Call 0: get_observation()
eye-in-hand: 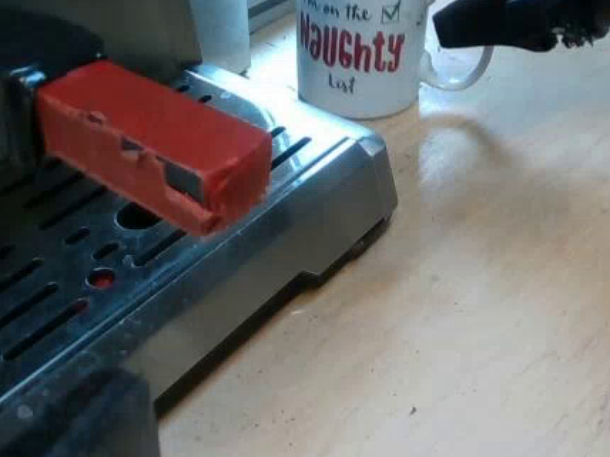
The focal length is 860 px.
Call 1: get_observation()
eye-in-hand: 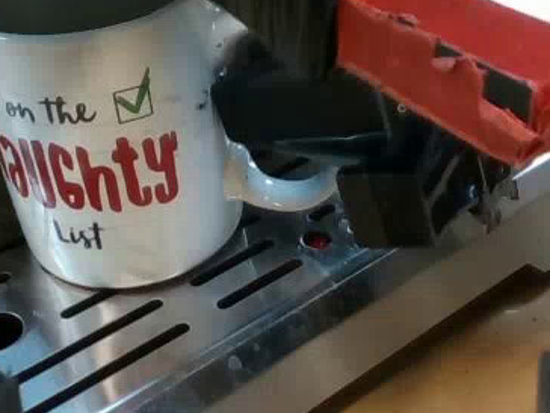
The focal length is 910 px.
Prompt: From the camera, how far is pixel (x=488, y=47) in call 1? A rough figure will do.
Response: It's about 15 centimetres away.

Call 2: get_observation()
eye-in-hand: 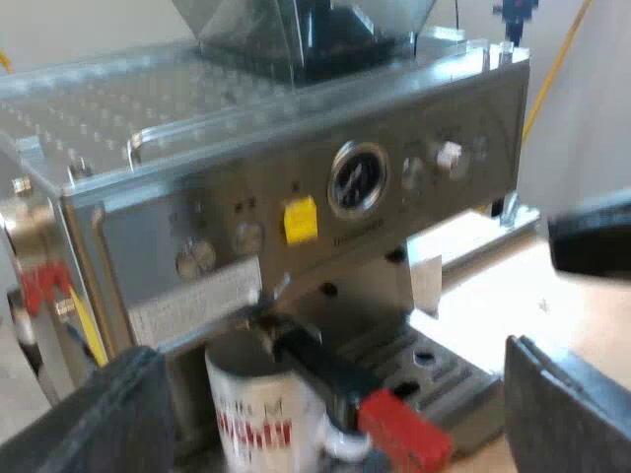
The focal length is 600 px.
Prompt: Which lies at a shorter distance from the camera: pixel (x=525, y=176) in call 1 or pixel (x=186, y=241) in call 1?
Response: Pixel (x=186, y=241) in call 1, by the look of it.

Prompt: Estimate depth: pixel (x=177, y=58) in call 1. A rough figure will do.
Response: Around 26 centimetres.

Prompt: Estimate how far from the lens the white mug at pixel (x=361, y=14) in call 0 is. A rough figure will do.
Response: 49 centimetres.

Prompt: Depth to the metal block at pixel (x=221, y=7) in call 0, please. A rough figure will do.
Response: It's 54 centimetres away.

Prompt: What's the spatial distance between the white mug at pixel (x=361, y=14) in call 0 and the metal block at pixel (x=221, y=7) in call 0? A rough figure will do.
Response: It's about 10 centimetres.

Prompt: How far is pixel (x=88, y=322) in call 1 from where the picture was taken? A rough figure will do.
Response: It's 30 centimetres away.

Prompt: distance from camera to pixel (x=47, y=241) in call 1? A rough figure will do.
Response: Maybe 30 centimetres.

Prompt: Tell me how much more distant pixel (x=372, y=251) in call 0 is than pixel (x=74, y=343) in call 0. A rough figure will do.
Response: Around 13 centimetres deeper.

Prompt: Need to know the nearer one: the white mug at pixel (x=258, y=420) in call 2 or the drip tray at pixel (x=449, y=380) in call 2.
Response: The white mug is closer to the camera.

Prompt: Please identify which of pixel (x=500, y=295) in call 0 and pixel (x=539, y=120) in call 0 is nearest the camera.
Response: The closer one is pixel (x=500, y=295) in call 0.

